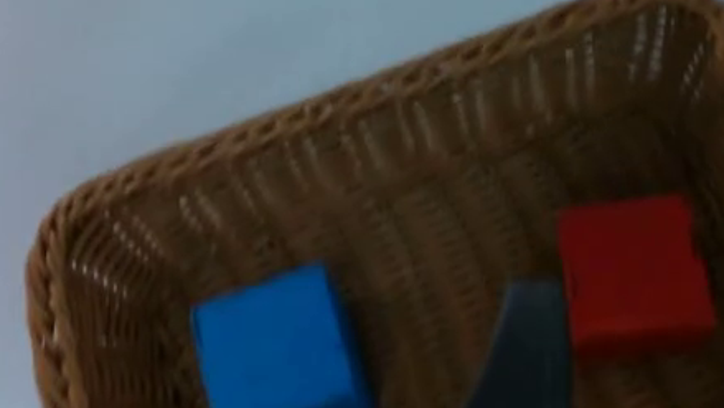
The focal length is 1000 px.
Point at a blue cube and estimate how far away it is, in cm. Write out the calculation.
Position in the image: (282, 379)
Opposite edges: (203, 384), (352, 340)
Apparent span = √((352 − 203)² + (384 − 340)²) = 155 px
True span ≈ 5.2 cm
Distance = focal length × true span ÷ apparent span = 1000 × 5.2 ÷ 155 = 33.5 cm
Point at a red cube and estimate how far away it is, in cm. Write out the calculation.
Position in the image: (635, 271)
Opposite edges: (627, 202), (646, 353)
Apparent span = √((646 − 627)² + (353 − 202)²) = 152 px
True span ≈ 5.6 cm
Distance = focal length × true span ÷ apparent span = 1000 × 5.6 ÷ 152 = 36.8 cm
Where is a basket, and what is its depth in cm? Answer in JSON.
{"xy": [423, 179], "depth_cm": 42.8}
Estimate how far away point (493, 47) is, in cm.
40.0
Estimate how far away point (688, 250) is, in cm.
35.9
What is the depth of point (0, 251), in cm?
44.2
